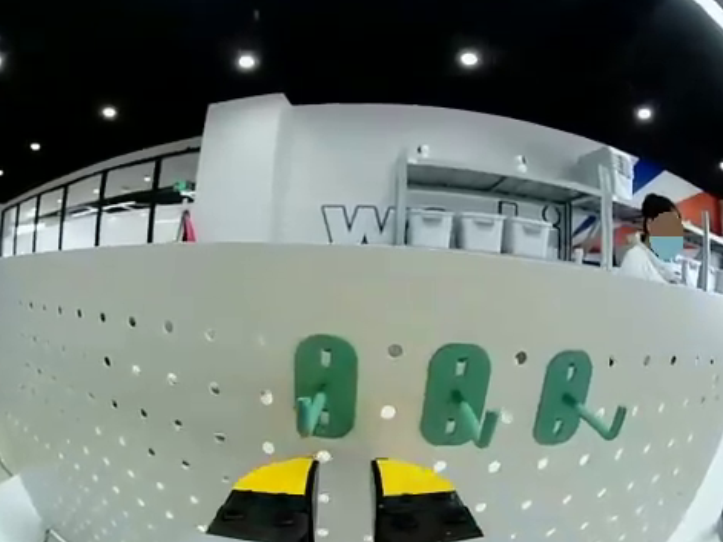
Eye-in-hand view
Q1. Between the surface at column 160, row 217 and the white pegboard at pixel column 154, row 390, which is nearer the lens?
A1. The white pegboard at pixel column 154, row 390

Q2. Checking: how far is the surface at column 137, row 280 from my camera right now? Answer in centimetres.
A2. 13.1 centimetres

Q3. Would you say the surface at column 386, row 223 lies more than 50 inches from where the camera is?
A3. Yes

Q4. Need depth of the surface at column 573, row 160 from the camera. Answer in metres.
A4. 2.430 metres

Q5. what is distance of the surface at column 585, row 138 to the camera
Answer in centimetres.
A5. 242.1 centimetres

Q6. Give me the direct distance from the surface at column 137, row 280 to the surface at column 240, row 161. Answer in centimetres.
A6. 255.9 centimetres

